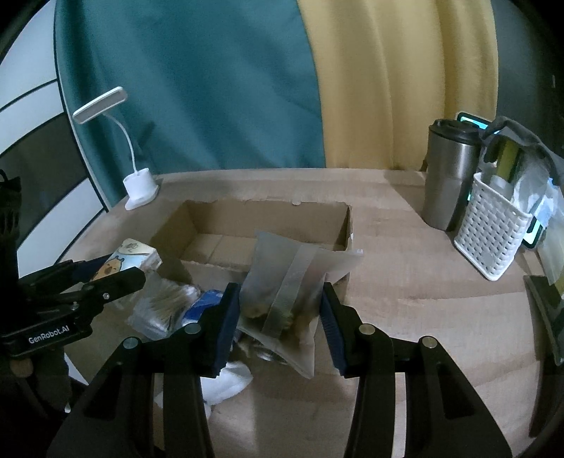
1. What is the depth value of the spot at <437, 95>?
around 320 millimeters
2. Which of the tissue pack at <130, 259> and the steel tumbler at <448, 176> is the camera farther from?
the steel tumbler
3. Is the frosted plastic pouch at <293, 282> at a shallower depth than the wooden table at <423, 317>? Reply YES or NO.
YES
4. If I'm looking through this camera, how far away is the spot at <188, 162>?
around 591 millimeters
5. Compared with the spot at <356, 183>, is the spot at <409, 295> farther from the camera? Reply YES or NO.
NO
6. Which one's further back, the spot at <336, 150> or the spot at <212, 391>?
the spot at <336, 150>
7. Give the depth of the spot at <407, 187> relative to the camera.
around 387 millimeters
